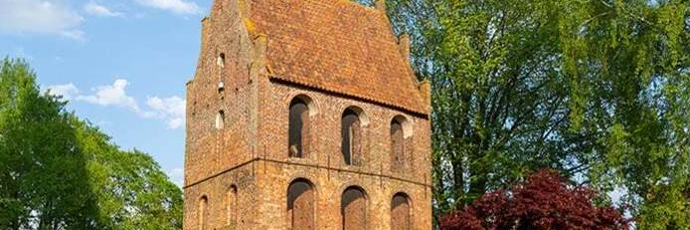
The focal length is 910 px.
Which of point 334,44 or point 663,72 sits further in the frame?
point 334,44

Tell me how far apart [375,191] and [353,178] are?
90 cm

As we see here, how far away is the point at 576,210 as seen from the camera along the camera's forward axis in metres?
15.3

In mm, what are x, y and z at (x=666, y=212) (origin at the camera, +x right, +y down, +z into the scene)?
(6908, 2091, 19325)

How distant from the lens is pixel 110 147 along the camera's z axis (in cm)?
4202

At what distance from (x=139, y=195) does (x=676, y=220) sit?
92.2 feet

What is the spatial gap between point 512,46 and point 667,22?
1263cm

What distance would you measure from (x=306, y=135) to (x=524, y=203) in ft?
40.4

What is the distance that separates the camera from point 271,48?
2683cm

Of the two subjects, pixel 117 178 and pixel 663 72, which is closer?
pixel 663 72

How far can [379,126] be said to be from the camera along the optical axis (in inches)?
1113

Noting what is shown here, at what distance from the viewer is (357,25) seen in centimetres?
3051

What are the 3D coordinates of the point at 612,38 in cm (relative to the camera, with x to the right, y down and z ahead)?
(629, -179, 2129)

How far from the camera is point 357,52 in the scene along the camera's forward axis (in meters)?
29.4

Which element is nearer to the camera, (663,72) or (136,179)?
(663,72)

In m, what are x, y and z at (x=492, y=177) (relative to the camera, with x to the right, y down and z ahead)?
(5.31, 2.25, 32.57)

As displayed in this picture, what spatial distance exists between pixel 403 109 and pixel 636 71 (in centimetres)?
952

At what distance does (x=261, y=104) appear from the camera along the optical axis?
25689mm

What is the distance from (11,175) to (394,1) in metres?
17.6

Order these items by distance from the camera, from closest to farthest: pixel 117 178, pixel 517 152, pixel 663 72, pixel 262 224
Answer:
pixel 663 72 < pixel 262 224 < pixel 517 152 < pixel 117 178

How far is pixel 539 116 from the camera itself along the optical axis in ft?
110

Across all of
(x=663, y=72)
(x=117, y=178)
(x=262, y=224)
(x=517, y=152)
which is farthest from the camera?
(x=117, y=178)

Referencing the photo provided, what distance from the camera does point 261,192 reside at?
82.5ft
